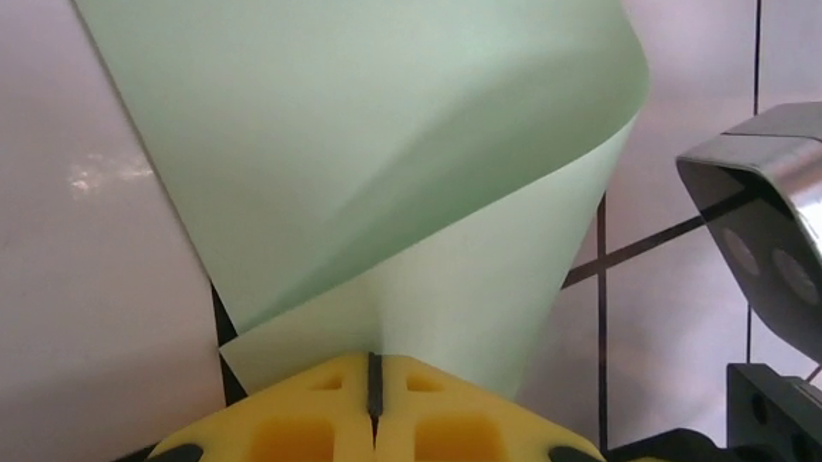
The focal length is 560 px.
How far does the TCP still need to travel forward to reach the level of the sheet at <341, 51>? Use centimetres. Reply in plain English. Answer: The sheet at <341, 51>: 2.2 centimetres.
For this frame, decide whether the end effector is aligned with the sheet at <341, 51> to within 2.4 centimetres. Answer yes or no. Answer: No.
